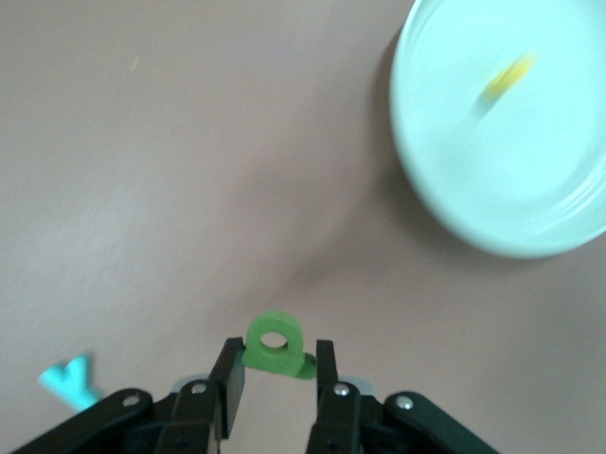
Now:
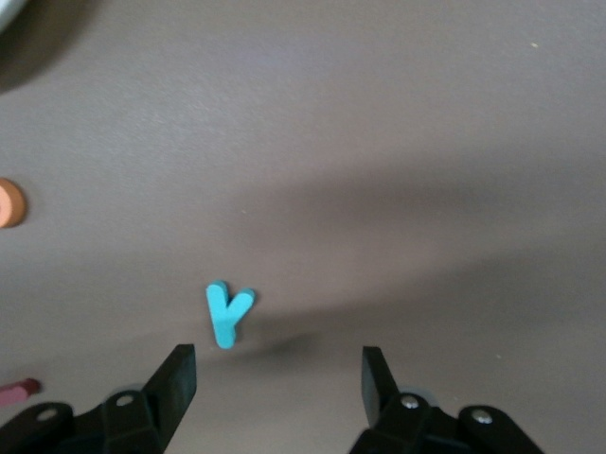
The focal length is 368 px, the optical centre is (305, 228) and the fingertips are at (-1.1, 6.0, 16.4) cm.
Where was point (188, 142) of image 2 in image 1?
out of view
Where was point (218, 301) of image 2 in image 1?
[54, 380]
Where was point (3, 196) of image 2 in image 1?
out of view
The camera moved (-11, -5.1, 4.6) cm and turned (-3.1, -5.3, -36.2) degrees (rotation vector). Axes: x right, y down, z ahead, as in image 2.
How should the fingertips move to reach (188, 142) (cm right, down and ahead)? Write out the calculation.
In image 1: out of view, so can't triangulate
Depth by eye ≈ 17.7 cm
Right of the camera = (x − centre x) × depth ÷ focal length = (188 − 305) × 17.7 ÷ 368 = -5.6 cm
Down from the camera = (y − centre y) × depth ÷ focal length = (142 − 228) × 17.7 ÷ 368 = -4.1 cm
Offset = (right, down, depth) − fingertips = (-5.6, -4.1, 17.7) − (-1.1, 6.0, 16.4) = (-4.5, -10.1, 1.3) cm
Is that point where the fingertips would close? no
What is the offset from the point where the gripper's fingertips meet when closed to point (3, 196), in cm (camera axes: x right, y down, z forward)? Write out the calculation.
In image 1: out of view, so can't triangulate
Depth by eye ≈ 17.4 cm
Right of the camera ≈ -14.5 cm
Down from the camera ≈ -1.5 cm
Offset = (right, down, depth) − fingertips = (-14.5, -1.5, 17.4) − (-1.1, 6.0, 16.4) = (-13.4, -7.5, 1.0) cm
Is that point where the fingertips would close? no
